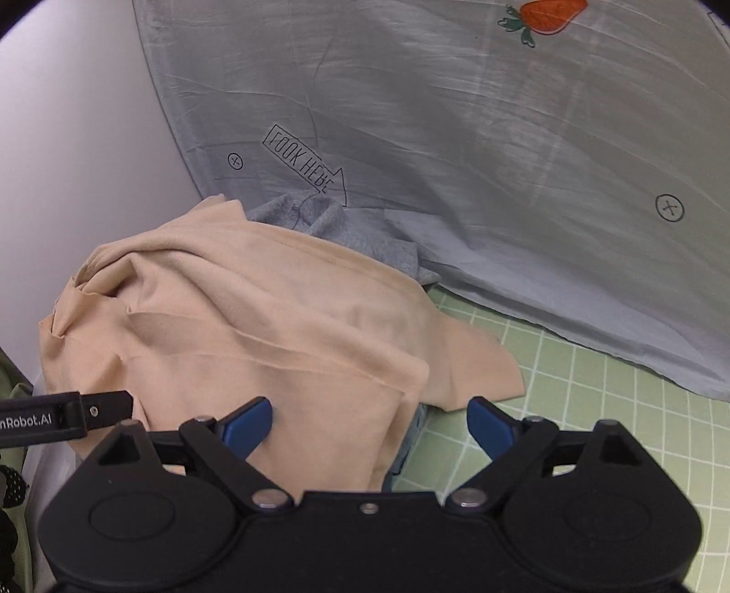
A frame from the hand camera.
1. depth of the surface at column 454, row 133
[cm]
I'd say 26.2 cm.
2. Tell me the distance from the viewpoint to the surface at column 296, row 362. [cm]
It's about 15.5 cm away.
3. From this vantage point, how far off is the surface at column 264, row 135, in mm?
About 364 mm from the camera.
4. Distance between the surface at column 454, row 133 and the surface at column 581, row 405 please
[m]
It comes to 0.265 m.
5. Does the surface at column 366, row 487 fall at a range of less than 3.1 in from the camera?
no
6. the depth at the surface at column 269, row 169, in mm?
Roughly 402 mm from the viewpoint.
